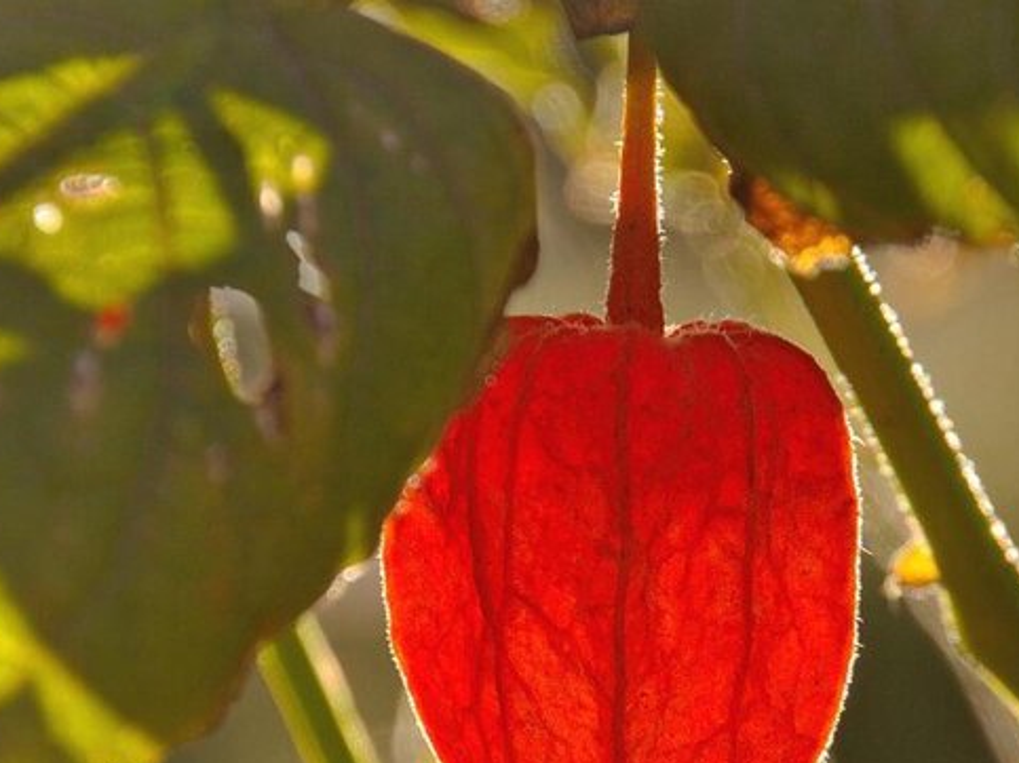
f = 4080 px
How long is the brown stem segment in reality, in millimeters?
close to 24 millimetres
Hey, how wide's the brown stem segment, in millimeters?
I'd estimate 4 millimetres.
